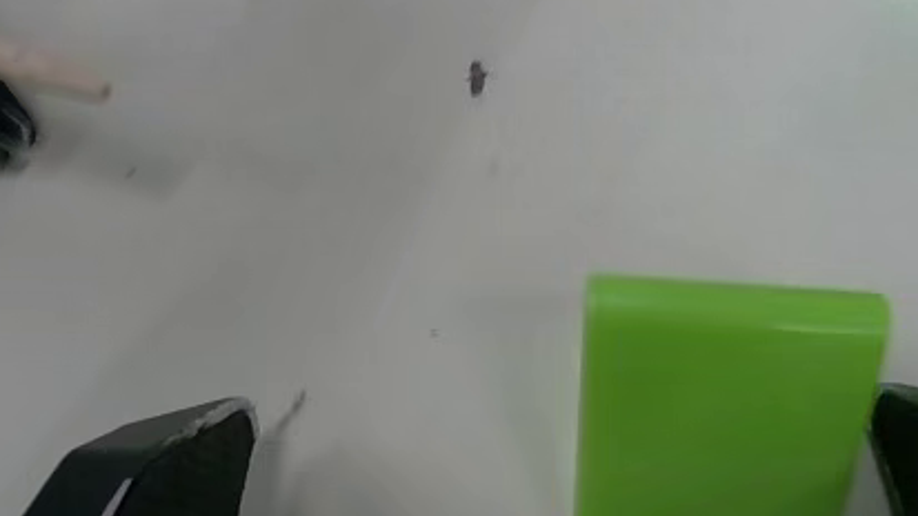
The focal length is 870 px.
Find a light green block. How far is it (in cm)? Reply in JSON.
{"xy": [725, 414], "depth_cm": 8.8}
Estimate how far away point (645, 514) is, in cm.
9.6
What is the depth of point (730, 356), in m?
0.084
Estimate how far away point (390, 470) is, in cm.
10.5
